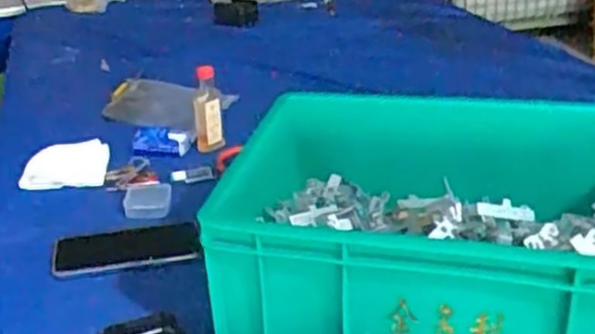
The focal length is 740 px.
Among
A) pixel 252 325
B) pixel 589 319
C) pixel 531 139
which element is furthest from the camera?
pixel 531 139

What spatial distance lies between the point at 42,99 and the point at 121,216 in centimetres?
70.0

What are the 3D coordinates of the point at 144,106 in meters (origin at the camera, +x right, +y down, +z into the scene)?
(-0.243, -0.095, 1.142)

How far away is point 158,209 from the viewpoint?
85.7 centimetres

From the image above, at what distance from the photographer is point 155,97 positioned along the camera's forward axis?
3.769ft

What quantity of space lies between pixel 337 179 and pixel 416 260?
21.3 cm

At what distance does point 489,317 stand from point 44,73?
116.0 cm

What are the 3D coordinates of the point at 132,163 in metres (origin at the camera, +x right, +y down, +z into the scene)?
(-0.220, -0.005, 0.960)

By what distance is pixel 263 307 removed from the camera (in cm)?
60.8

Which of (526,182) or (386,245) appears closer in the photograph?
(386,245)

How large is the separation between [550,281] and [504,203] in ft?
0.759

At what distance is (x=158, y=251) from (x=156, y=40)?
82.6 centimetres

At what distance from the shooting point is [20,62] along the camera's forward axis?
1.516m

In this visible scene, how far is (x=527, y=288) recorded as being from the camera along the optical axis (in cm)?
54.5

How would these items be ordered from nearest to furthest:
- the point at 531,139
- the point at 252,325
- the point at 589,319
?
the point at 589,319, the point at 252,325, the point at 531,139

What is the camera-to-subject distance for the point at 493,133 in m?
0.772

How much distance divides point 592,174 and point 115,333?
19.20 inches

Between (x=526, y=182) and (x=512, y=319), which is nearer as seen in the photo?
(x=512, y=319)

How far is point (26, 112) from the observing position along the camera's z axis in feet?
4.726

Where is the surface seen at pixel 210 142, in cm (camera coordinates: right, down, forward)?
(-12.4, -3.5, 103.1)

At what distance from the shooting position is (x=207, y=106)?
1.012 metres

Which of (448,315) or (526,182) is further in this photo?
(526,182)

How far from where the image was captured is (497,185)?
0.791m
